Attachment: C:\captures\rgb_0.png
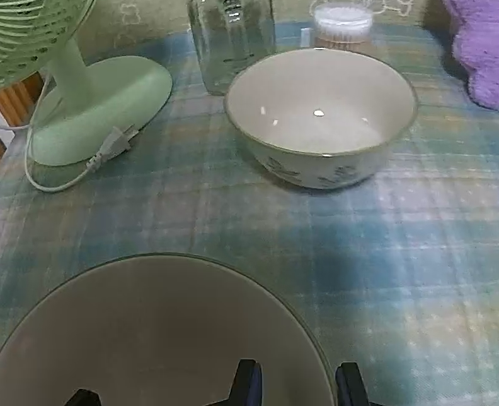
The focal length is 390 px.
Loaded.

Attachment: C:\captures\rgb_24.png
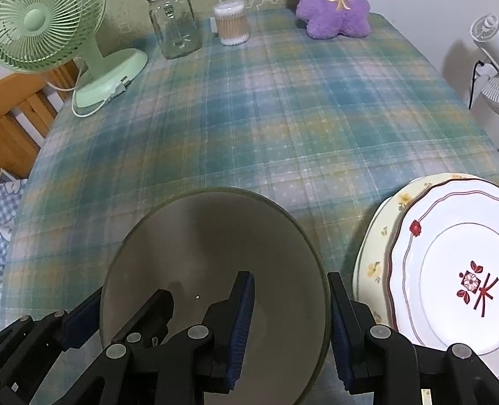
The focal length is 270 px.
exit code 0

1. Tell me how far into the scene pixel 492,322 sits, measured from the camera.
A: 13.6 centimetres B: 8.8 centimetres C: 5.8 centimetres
A
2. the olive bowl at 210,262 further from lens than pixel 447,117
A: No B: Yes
A
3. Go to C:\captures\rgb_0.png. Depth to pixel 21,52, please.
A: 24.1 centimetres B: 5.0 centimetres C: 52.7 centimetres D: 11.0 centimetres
A
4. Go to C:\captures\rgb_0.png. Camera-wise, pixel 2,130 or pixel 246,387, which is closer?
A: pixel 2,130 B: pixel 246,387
B
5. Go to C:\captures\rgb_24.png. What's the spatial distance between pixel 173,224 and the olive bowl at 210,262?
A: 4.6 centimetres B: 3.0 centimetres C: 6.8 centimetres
B
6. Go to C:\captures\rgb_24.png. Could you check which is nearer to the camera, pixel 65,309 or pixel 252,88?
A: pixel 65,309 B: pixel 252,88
A
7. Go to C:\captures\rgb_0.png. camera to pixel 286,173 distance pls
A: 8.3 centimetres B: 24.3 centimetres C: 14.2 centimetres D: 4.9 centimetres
B
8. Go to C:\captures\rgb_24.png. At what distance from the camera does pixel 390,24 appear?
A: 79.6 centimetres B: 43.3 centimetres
B
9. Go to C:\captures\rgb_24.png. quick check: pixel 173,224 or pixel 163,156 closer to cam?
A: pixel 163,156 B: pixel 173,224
B
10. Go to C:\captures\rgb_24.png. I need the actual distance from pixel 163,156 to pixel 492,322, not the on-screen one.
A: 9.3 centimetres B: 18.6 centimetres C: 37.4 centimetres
C
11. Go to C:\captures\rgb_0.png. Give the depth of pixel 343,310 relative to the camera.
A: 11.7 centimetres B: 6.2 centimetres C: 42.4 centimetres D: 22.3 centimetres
D
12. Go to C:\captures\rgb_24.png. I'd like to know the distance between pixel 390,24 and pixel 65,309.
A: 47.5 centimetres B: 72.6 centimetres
B
